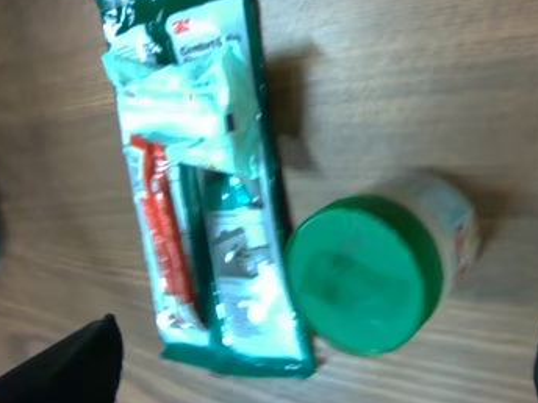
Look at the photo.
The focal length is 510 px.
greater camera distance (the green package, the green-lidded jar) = the green package
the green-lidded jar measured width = 0.059 metres
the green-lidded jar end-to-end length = 0.093 metres
